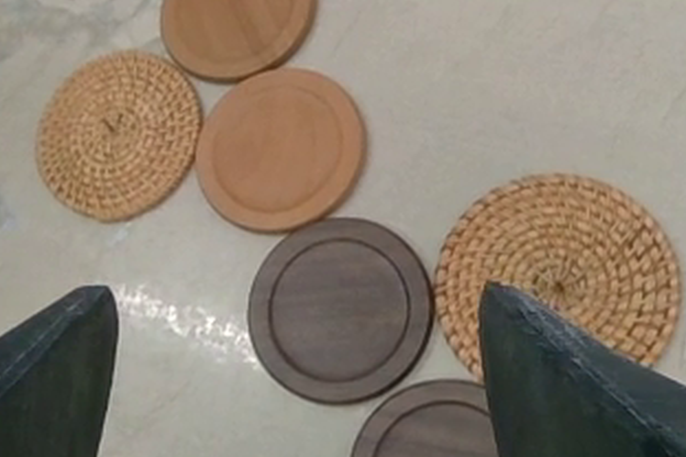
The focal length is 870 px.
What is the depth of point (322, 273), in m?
0.42
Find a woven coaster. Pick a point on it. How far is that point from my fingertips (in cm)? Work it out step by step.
Where the fingertips would meet: pixel (293, 304), depth ≈ 14.9 cm
Woven coaster: pixel (570, 240), depth ≈ 39.6 cm
Ahead = object depth − fingertip depth = 39.6 − 14.9 = 24.7 cm
Right of the fingertips ≈ 12.5 cm
Down from the fingertips ≈ 0.1 cm
Distance = √(ahead² + right² + down²) = √(24.7² + 12.5² + 0.1²) = 27.7 cm
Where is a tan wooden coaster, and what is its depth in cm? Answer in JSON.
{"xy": [236, 9], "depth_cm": 48.2}
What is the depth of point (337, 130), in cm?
44.2
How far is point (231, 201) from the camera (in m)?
0.45
